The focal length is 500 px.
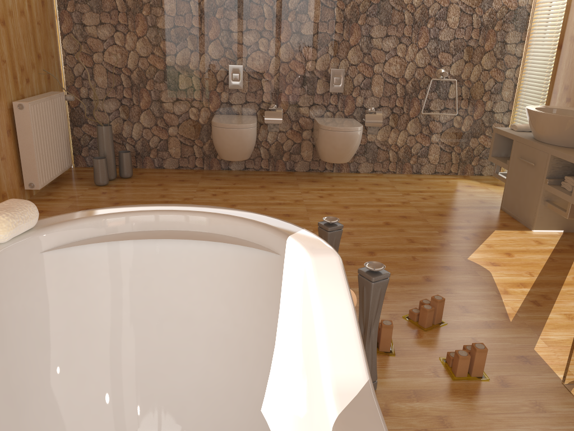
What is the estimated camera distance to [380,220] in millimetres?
3446

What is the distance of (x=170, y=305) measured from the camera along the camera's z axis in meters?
1.45

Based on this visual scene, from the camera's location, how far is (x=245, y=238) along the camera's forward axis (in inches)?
53.5

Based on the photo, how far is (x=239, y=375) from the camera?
4.61 ft

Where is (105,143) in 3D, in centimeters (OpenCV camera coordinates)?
(-146, -58, 398)

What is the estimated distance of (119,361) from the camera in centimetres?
141

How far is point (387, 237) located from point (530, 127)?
1.33m

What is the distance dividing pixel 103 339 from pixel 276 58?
11.0 feet

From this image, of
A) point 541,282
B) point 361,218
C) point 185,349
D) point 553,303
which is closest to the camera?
point 185,349

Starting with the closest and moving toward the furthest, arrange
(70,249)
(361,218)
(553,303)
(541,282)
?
(70,249)
(553,303)
(541,282)
(361,218)

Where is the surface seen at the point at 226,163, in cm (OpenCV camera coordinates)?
(-55, -47, 453)

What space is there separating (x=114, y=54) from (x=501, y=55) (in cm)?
327

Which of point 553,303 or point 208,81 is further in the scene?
point 208,81

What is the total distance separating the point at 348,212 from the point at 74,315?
2.48 m

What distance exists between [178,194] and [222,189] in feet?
1.18

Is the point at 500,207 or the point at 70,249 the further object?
the point at 500,207

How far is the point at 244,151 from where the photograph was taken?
13.4 feet

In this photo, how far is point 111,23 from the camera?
4073 millimetres

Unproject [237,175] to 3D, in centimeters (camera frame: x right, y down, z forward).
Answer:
(-44, -35, 441)

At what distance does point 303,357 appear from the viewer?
3.63ft

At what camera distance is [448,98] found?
4.47 meters

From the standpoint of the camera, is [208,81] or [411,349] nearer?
[411,349]

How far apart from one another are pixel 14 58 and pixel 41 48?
486mm
